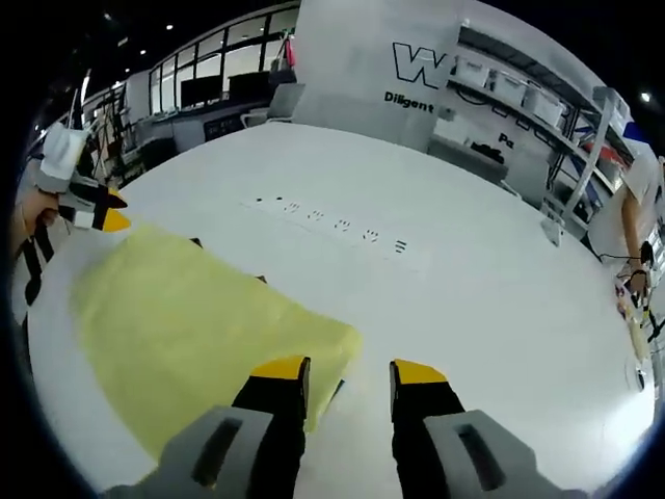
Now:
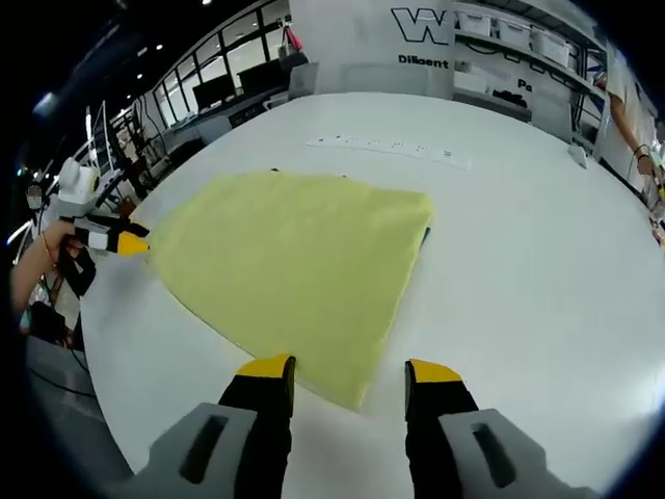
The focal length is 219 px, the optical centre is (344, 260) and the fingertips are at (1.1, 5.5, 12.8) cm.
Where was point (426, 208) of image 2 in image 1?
[348, 348]
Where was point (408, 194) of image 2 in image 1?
[330, 325]
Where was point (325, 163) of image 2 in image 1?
[253, 240]
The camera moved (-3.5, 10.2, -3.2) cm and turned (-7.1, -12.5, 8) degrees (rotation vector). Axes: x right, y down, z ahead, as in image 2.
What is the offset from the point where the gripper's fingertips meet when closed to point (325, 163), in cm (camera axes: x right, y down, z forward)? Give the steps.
Same point in image 1: (253, 240)
Lens distortion: too large to triangulate
Depth: about 30.2 cm
Right of the camera: about -2.9 cm
Down from the camera: about -14.4 cm
From the fingertips = (right, down, depth) - fingertips = (-2.9, -14.4, 30.2) - (1.1, 5.5, 12.8) = (-4.0, -19.9, 17.4) cm
Is that point where the fingertips would close? no
